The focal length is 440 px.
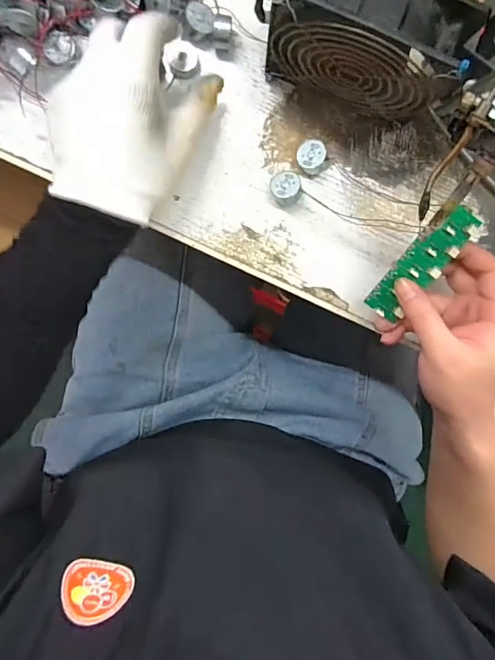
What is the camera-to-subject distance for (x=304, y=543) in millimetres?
332

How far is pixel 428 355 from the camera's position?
0.303m

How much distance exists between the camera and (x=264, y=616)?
0.279 meters

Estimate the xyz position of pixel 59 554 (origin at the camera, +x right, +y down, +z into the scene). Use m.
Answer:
(-0.105, 0.123, 0.287)

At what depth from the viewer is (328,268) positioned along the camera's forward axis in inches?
13.98

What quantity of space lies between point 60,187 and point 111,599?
24.4 cm

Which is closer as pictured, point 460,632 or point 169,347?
point 460,632

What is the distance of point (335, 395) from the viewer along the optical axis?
0.485 m

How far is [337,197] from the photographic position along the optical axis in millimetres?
345

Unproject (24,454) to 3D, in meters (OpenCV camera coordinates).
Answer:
(-0.154, 0.082, 0.343)

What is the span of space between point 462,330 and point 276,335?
25.9 cm

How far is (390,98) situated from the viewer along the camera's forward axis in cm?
27.8

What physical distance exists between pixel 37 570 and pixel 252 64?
1.194 ft

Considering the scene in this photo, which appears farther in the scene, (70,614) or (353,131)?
(353,131)

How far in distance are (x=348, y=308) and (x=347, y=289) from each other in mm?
16

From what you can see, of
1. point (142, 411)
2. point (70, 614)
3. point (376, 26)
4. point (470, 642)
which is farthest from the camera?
point (142, 411)

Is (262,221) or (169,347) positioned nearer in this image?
(262,221)

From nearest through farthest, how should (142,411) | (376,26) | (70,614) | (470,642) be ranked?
(376,26) → (70,614) → (470,642) → (142,411)

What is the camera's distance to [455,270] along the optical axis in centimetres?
32.0

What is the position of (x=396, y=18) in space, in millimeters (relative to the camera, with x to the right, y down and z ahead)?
(82, -173, 212)

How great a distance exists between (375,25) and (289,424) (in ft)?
1.244

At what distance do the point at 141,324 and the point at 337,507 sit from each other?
0.794 ft

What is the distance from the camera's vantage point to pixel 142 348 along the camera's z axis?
45.0 cm
